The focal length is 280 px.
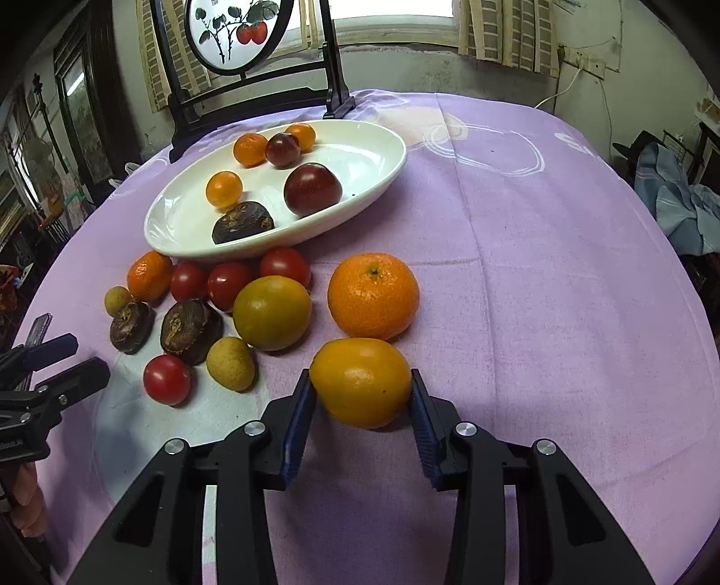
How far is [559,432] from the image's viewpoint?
0.321 ft

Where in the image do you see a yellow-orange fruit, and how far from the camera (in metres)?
[360,396], 0.096 metres

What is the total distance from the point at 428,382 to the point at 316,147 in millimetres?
286

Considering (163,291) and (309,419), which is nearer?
(309,419)

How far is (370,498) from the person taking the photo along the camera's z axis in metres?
0.097

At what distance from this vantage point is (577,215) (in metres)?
0.184

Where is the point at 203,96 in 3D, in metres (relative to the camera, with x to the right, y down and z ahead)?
(-0.308, -0.409, 0.355)

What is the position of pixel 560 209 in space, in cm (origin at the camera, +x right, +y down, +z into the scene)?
(17.7, -8.6, 18.9)

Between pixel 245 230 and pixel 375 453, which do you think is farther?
pixel 245 230

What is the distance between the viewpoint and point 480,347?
133mm

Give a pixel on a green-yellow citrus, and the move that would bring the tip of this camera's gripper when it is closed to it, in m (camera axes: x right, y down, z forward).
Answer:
[272, 312], offset (-0.042, -0.033, -0.005)

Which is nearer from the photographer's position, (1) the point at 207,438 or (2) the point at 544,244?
(1) the point at 207,438

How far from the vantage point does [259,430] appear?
7.3 centimetres

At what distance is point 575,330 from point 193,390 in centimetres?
22.4

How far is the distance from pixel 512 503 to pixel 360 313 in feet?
0.368

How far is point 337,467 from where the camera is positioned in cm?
10.6

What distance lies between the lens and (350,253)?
0.601 ft

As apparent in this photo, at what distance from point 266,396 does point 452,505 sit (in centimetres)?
10.2

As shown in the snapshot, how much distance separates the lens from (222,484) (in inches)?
2.00
